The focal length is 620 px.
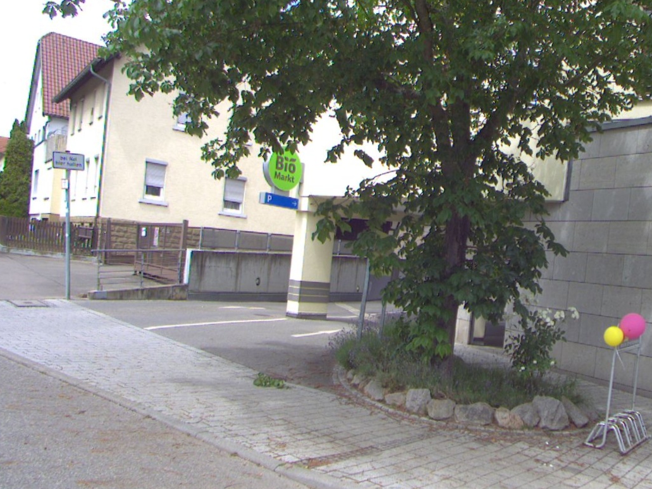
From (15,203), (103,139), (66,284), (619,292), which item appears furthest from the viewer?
(15,203)

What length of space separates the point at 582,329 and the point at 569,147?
195 inches

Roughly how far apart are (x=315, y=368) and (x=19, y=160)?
36.9m

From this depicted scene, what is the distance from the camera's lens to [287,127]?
694cm

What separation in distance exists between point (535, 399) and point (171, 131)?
22914 millimetres

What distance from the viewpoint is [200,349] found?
996 centimetres

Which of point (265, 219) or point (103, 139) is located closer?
point (103, 139)

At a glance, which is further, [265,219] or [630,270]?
[265,219]

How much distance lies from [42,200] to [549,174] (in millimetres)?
33024

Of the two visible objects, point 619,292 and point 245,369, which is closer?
point 245,369

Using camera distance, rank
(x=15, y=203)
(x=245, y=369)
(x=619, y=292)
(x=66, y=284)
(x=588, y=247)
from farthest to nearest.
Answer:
(x=15, y=203) > (x=66, y=284) > (x=588, y=247) > (x=619, y=292) > (x=245, y=369)

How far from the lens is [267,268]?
781 inches

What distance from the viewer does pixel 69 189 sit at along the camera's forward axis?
33879 millimetres

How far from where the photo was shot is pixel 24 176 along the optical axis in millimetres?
41196

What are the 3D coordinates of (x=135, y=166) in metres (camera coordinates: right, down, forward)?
(-7.44, -2.97, 26.75)

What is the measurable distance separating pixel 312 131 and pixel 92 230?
19.8 m

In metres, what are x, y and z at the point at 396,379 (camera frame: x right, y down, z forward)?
(0.82, 1.52, 7.22)

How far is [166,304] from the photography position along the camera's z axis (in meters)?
15.3

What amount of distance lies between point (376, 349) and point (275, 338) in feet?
11.8

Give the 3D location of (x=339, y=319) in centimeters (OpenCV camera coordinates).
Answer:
(42, 204, 1772)

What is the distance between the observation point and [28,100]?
159 ft

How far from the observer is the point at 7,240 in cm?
2636

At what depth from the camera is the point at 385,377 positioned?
24.5 ft
